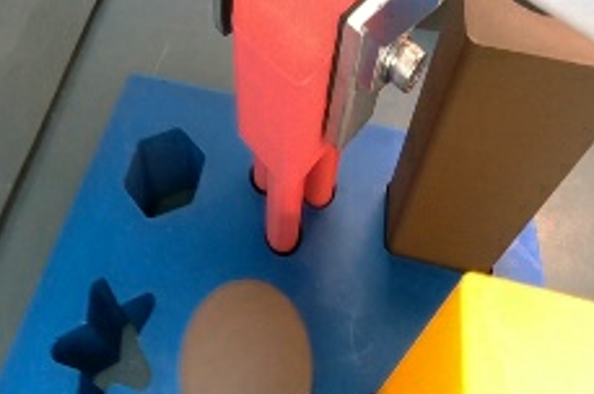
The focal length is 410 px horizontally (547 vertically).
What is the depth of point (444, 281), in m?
0.188
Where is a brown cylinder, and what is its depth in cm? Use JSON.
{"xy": [245, 366], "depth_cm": 12.2}
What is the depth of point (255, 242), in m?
0.198
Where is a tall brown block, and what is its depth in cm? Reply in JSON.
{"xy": [509, 102], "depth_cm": 12.2}
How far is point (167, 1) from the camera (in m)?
0.356
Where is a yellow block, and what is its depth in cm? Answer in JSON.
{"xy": [507, 379], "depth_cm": 7.3}
